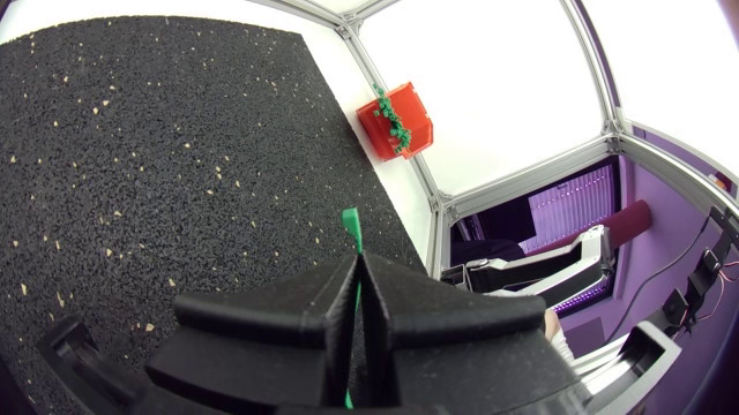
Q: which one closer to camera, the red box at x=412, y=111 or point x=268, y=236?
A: point x=268, y=236
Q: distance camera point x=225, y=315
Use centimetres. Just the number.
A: 3.6
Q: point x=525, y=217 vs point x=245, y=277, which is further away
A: point x=525, y=217
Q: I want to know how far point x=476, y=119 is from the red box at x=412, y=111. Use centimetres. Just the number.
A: 23.7
